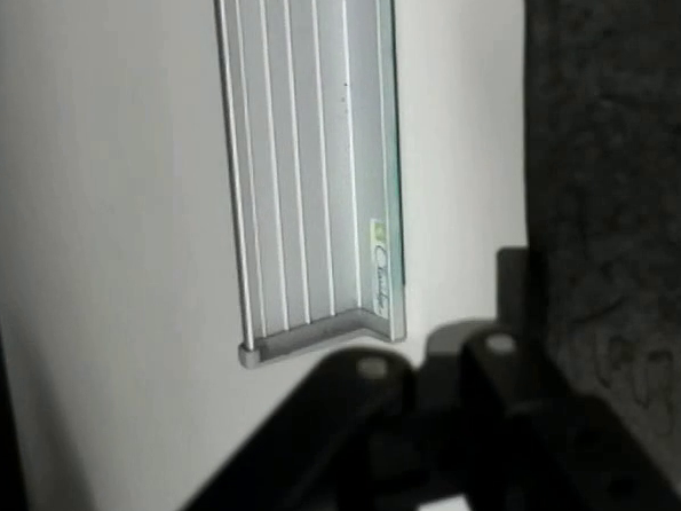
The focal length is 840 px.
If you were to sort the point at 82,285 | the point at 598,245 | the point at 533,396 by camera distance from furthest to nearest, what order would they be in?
1. the point at 82,285
2. the point at 598,245
3. the point at 533,396

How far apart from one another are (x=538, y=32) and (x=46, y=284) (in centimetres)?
97.7

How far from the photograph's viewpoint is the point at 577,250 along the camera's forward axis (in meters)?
0.145

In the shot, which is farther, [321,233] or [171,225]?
[171,225]

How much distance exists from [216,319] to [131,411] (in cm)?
27.0

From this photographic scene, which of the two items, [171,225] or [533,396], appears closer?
[533,396]

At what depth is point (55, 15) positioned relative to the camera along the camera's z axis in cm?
80.3

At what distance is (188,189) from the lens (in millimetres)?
614

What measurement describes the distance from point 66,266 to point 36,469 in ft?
1.565

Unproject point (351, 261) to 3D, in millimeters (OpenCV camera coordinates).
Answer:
(6, 3, 418)

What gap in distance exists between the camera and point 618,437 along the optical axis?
0.304ft

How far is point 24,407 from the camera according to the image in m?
1.279

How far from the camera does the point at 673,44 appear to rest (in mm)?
127

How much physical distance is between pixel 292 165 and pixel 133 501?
61.3 centimetres

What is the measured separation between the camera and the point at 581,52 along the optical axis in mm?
131

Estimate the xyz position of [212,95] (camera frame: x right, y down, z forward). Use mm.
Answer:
(-78, -101, 546)

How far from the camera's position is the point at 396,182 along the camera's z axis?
0.393 meters

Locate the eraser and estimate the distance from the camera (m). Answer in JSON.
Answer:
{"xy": [676, 114], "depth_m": 0.131}
